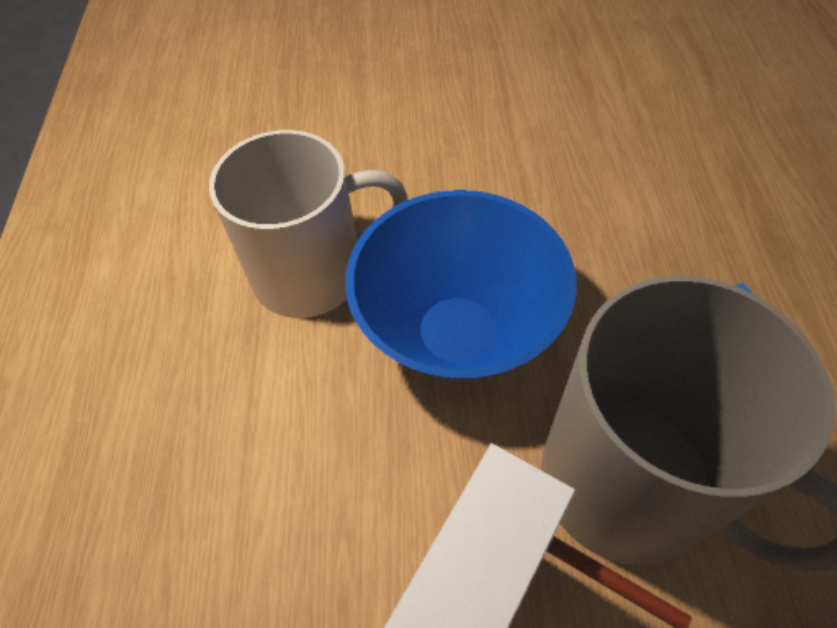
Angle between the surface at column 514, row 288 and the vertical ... 33°
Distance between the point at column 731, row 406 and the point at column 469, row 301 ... 17.0 centimetres
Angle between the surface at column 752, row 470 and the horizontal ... 90°
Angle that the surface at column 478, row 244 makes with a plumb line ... 32°
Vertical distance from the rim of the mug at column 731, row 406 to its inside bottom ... 12.5 centimetres
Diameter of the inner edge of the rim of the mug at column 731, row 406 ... 9.1 centimetres
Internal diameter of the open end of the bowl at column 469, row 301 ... 12.1 centimetres
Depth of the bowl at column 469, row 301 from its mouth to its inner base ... 6.0 centimetres
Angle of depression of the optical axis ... 58°
